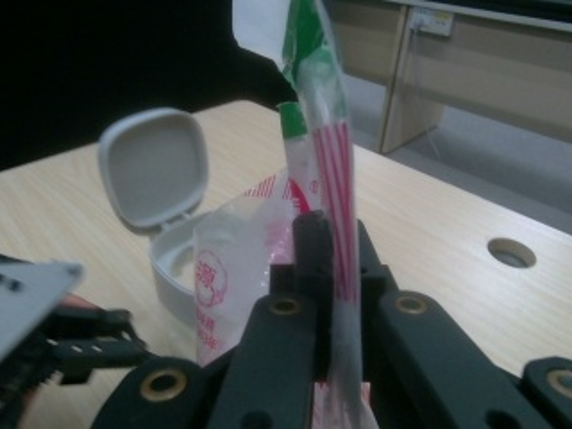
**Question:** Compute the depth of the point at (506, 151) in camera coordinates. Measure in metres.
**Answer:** 2.03 m

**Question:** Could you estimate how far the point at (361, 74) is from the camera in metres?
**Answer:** 1.83 m

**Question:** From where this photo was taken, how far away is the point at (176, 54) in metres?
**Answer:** 0.83 m

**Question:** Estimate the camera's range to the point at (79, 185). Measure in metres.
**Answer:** 0.50 m

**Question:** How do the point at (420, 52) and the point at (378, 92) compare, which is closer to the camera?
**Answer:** the point at (420, 52)

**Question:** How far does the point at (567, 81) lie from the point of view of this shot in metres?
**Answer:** 1.35 m

